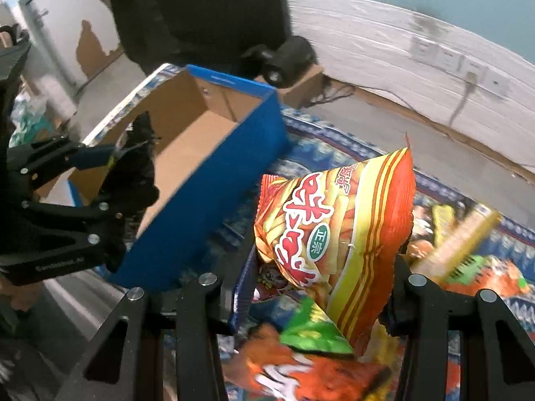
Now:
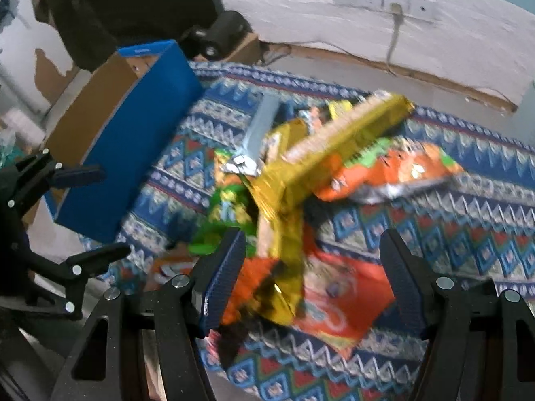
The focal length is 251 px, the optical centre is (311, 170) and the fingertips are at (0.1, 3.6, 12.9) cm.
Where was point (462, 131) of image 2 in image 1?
[530, 243]
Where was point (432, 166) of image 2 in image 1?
[510, 286]
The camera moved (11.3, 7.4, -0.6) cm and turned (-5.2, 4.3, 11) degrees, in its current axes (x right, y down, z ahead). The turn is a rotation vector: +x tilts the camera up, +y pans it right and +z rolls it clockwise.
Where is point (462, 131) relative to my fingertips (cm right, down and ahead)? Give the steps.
Match in image 1: (530, 243)
Lens distortion: too large to triangulate
Depth ≈ 28.4 cm
Right of the camera ≈ 19.8 cm
Down from the camera ≈ -5.2 cm
Offset = (right, down, depth) - fingertips = (19.8, -5.2, 28.4) - (0.1, 3.6, 12.9) = (19.7, -8.8, 15.5) cm
If I closed now, would that point be between the fingertips? no
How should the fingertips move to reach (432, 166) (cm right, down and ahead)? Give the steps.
Match in image 1: (510, 286)
Lens distortion: too large to triangulate
Depth ≈ 23.0 cm
Right of the camera ≈ 12.1 cm
Down from the camera ≈ -0.4 cm
Offset = (right, down, depth) - fingertips = (12.1, -0.4, 23.0) - (0.1, 3.6, 12.9) = (12.0, -4.0, 10.1) cm
If I closed now, would that point be between the fingertips? no
